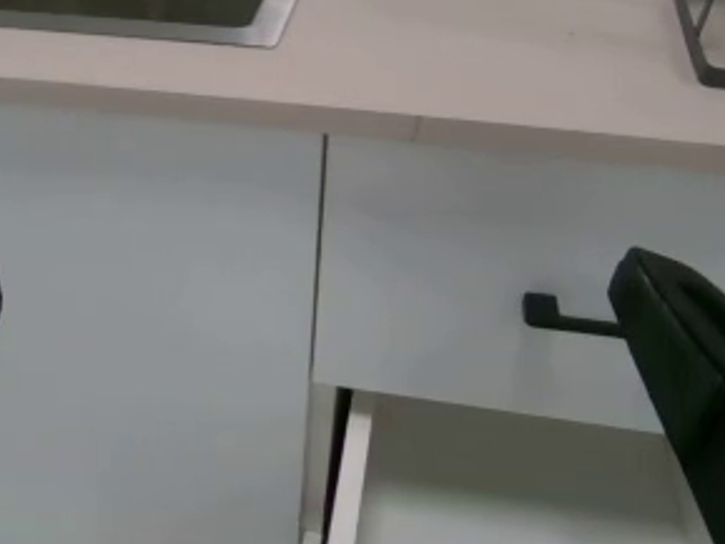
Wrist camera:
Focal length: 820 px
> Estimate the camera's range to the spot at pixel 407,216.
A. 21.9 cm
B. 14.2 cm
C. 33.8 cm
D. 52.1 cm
D.
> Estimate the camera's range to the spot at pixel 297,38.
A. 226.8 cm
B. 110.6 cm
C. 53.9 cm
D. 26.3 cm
C.
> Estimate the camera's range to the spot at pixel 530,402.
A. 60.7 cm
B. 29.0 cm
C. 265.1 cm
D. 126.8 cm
A.
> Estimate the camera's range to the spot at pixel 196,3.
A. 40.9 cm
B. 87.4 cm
B.
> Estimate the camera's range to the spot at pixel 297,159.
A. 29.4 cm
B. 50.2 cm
B.
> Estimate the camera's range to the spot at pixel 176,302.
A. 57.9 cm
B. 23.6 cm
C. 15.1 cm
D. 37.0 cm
A.
